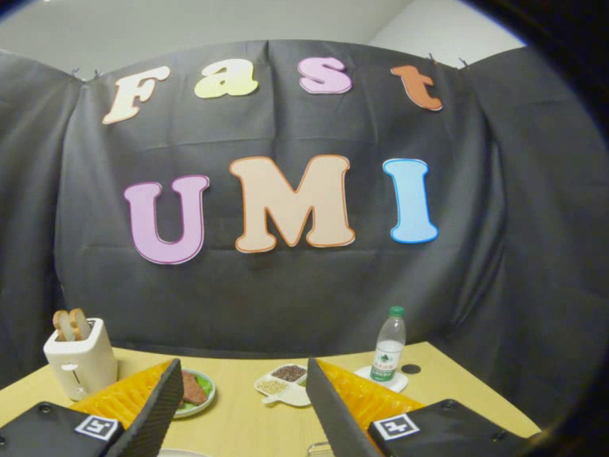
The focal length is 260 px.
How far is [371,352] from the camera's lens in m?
0.665

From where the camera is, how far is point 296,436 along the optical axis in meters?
0.316

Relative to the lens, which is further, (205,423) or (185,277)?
(185,277)

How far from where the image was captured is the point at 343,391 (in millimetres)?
98

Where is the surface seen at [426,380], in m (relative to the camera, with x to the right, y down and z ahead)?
(0.315, 0.387, 0.473)

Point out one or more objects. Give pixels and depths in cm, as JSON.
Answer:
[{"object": "desk", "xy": [256, 433], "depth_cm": 31.9}]

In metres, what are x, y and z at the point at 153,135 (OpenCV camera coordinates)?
(-0.465, -0.370, 0.700)

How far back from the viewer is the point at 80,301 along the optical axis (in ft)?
2.093

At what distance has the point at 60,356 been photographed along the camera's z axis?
265 millimetres

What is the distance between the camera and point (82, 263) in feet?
2.104

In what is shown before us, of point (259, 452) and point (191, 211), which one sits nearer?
point (259, 452)

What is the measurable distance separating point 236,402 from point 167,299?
428 millimetres

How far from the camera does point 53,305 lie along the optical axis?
0.573m

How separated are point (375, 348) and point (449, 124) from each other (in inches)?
37.00

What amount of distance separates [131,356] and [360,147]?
101.6 cm

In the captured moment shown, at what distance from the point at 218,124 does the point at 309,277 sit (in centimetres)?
59.8

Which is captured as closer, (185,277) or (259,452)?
(259,452)

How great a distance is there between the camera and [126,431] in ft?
0.146
